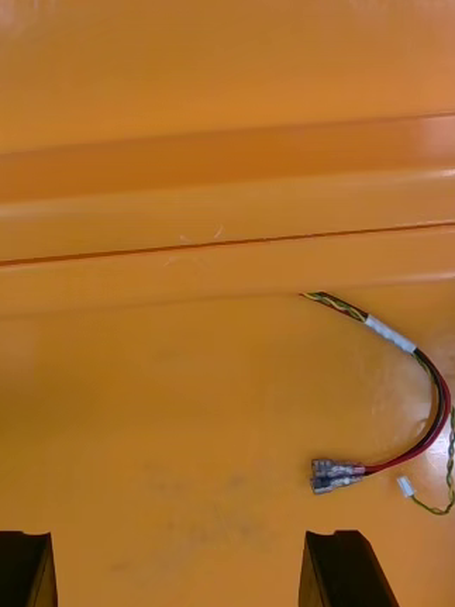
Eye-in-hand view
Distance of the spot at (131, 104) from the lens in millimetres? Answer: About 187 mm.
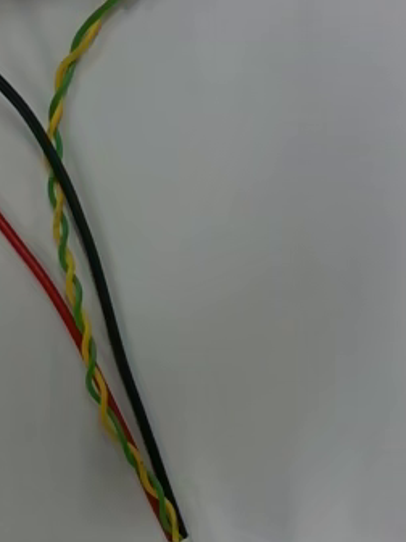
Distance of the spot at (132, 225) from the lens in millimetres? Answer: About 112 mm.
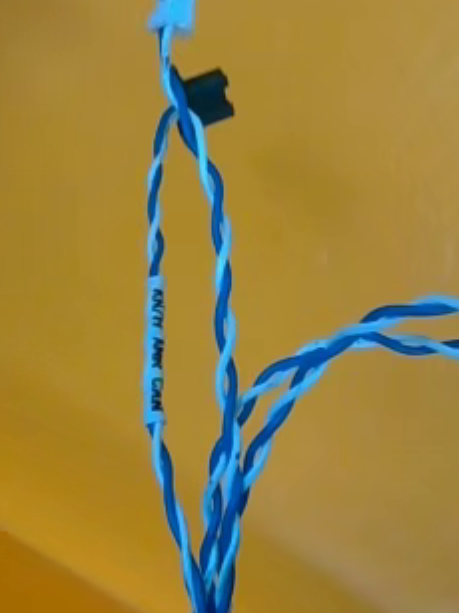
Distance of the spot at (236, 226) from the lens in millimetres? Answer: About 204 mm.
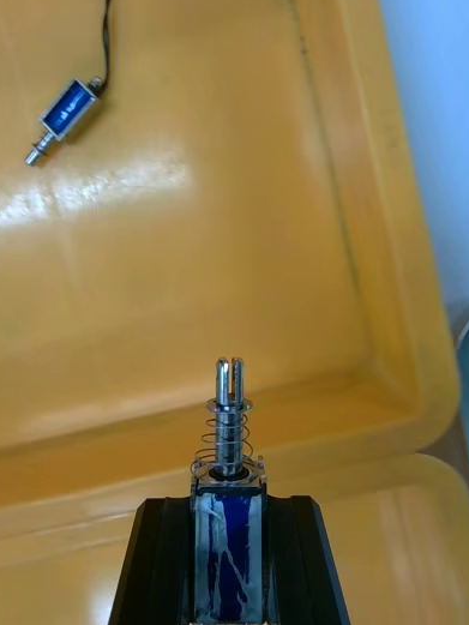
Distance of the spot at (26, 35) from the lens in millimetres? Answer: About 242 mm.
